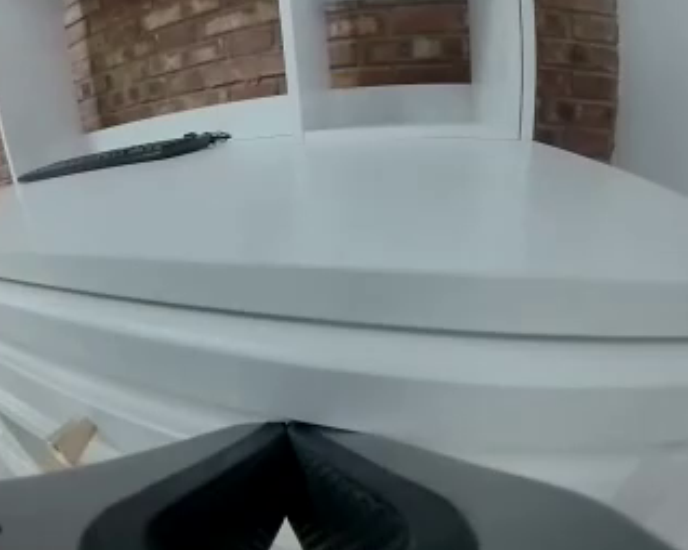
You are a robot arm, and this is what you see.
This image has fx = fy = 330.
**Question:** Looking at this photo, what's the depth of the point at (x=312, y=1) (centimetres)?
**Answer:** 41.9 centimetres.

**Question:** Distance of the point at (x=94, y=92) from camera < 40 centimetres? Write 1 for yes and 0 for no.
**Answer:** 0

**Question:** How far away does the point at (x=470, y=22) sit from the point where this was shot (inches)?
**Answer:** 18.1 inches.

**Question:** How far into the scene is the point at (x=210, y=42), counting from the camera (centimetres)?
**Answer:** 61.1 centimetres.

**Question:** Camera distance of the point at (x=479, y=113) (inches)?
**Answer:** 19.7 inches.

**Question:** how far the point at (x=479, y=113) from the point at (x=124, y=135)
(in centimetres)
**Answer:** 77.9 centimetres.

